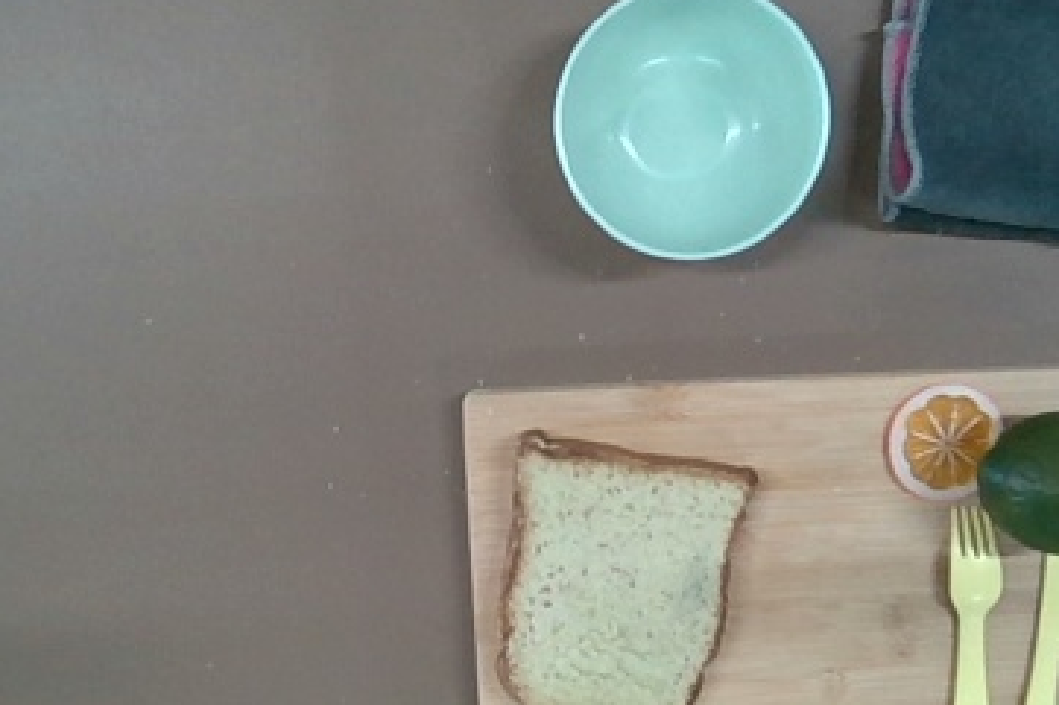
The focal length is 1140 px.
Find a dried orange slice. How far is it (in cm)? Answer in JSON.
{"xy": [949, 425], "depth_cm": 54.4}
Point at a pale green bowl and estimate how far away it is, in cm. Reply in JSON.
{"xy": [694, 86], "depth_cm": 52.6}
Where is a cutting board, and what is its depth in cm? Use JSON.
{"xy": [832, 671], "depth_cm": 57.0}
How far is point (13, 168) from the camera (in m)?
0.548
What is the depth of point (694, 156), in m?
0.534
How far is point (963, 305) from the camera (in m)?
0.554
